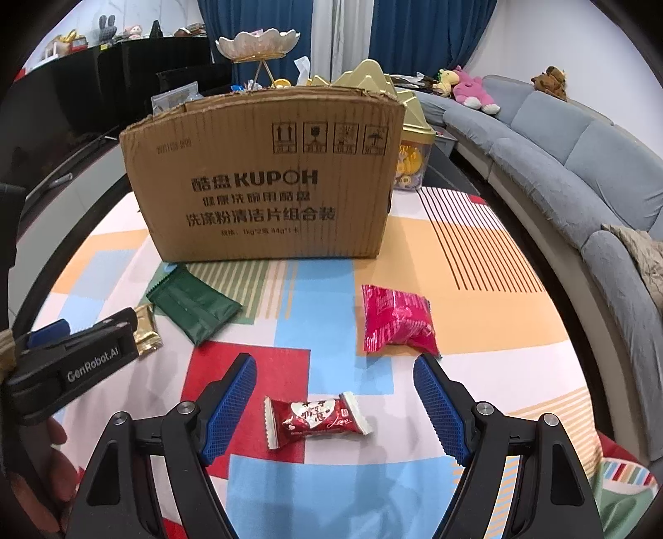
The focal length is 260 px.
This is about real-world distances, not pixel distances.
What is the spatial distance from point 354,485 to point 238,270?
212 mm

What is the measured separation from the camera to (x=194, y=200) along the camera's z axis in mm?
183

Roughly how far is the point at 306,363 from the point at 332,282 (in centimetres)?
8.2

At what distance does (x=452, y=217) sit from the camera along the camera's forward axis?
327 mm

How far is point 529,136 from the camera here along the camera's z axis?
1.15 metres

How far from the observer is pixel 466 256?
273 mm

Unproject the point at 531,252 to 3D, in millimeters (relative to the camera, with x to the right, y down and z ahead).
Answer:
(901, -151, 912)

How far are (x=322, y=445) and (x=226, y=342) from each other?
108 millimetres

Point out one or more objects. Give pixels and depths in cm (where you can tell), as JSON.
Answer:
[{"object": "cardboard box", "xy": [269, 178], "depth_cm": 17.9}, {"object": "pink packet", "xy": [396, 319], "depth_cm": 17.0}, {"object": "gold-lidded tin", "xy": [410, 137], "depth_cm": 29.1}, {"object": "red heart candy", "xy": [316, 419], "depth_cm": 13.8}, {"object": "grey sofa", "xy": [580, 166]}, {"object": "gold packet", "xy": [146, 328], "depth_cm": 17.8}]

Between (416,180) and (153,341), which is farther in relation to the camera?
(416,180)

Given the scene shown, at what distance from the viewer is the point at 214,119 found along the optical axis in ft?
0.45

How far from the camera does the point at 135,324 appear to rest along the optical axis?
0.479 feet

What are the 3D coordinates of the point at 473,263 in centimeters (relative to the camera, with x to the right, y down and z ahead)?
(16.1, -2.6, 26.6)

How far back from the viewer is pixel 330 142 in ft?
0.53

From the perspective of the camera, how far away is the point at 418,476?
0.419 feet

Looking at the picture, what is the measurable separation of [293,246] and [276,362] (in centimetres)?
10.8

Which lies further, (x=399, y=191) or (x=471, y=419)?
(x=399, y=191)

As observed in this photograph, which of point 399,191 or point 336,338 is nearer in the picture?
point 336,338
